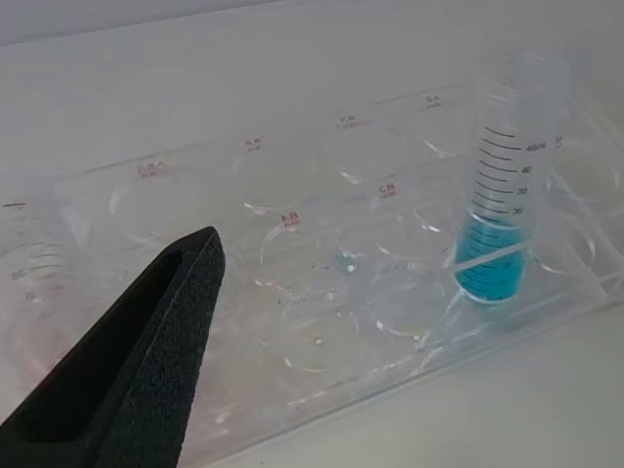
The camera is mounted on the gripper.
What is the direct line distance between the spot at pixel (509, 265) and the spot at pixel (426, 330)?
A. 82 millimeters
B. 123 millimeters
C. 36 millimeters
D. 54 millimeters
D
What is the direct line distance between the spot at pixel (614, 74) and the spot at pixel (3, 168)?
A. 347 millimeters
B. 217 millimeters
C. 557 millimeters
A
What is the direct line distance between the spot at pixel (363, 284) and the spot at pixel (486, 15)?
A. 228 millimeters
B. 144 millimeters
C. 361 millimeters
A
